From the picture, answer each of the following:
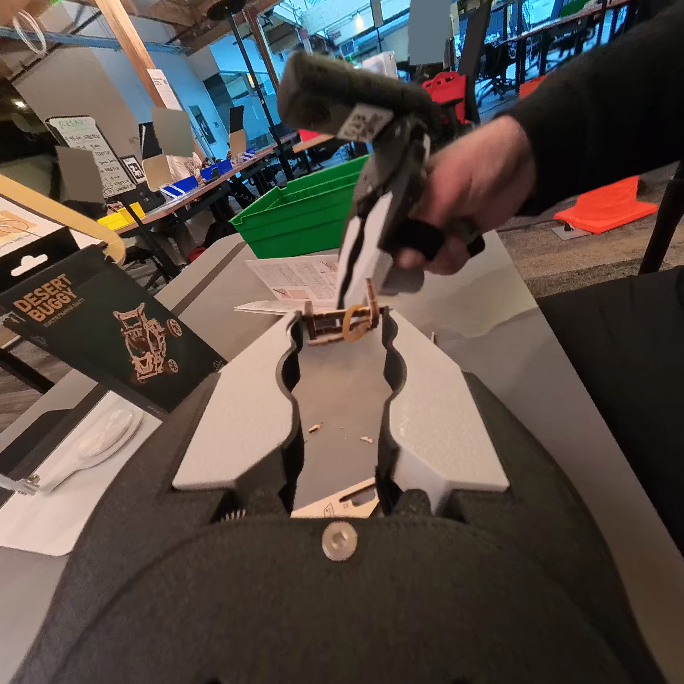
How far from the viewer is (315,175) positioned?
2.165 ft

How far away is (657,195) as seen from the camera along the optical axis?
147.7cm

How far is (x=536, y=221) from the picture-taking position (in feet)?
5.499

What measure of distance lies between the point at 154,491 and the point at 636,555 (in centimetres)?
20.6

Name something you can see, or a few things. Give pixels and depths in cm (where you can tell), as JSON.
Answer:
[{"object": "green bin", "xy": [296, 214], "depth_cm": 51.8}, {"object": "tan rubber band", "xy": [353, 325]}, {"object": "grey table", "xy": [481, 370]}, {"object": "dark model box", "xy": [111, 333], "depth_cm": 26.6}]

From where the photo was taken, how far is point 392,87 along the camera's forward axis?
7.83 inches

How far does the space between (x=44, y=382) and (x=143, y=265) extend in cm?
354.4

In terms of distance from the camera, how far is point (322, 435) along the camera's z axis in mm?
246

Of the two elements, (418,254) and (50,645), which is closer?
(50,645)

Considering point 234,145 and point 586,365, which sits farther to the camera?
point 234,145

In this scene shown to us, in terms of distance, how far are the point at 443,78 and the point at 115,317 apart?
2437mm

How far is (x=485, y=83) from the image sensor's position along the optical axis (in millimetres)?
4953

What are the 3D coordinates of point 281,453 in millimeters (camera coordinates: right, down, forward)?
(-14, 27, 69)

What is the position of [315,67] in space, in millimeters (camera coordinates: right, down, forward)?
(-16, -170, 177)

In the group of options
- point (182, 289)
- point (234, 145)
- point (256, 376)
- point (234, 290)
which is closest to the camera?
point (256, 376)

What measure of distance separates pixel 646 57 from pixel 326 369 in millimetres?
335

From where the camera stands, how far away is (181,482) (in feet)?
0.203

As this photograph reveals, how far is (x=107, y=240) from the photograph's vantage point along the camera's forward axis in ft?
1.104
